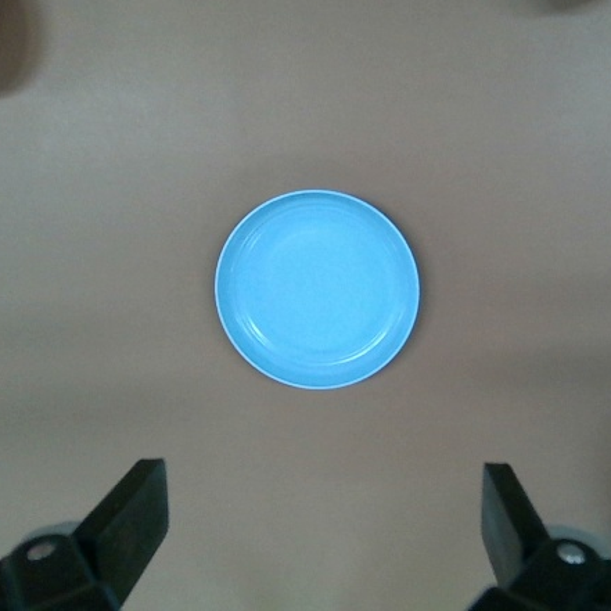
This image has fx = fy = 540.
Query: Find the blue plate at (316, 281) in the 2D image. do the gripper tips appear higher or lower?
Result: lower
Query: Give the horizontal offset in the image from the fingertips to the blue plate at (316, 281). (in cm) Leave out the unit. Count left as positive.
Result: 3.5
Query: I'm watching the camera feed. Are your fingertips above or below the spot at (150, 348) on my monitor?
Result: below
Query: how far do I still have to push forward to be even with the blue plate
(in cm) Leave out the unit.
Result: 38.3
